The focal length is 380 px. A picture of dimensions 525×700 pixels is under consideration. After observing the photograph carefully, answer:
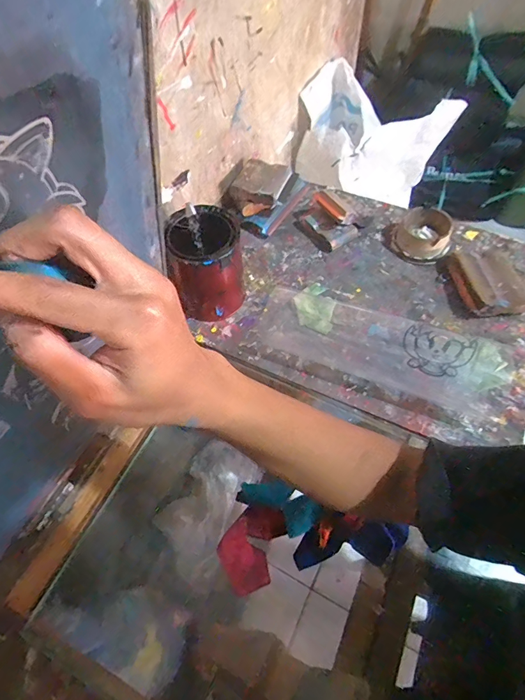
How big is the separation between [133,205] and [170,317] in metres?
0.142

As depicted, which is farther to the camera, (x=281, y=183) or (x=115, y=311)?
(x=281, y=183)

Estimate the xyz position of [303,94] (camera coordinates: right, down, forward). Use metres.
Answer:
(0.087, -0.545, 0.817)

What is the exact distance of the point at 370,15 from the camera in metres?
1.634

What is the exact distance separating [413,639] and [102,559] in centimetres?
55.3

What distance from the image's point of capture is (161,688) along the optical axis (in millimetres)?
673

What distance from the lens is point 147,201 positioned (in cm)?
29.7

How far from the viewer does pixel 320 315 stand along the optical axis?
1.955ft

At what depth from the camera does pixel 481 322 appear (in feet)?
1.943

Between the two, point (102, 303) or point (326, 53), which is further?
point (326, 53)

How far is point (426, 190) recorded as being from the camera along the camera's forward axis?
160.9cm

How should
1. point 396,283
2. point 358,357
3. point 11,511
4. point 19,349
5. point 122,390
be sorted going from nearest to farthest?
point 19,349 → point 122,390 → point 11,511 → point 358,357 → point 396,283

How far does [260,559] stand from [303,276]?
16.86 inches

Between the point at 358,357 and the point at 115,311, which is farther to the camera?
the point at 358,357

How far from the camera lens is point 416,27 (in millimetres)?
1527

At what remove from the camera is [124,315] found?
0.170 metres

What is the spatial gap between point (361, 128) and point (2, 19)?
3.380 feet

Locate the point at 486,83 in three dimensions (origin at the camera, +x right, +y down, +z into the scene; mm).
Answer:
(868, -1029, 1479)

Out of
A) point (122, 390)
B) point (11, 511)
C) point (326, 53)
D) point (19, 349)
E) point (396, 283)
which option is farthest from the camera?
point (326, 53)

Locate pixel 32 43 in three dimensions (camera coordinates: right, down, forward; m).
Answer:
(-0.091, -0.122, 0.152)

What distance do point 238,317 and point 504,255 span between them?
46.6cm

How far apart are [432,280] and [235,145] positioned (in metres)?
0.412

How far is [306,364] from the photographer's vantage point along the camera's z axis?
0.559m
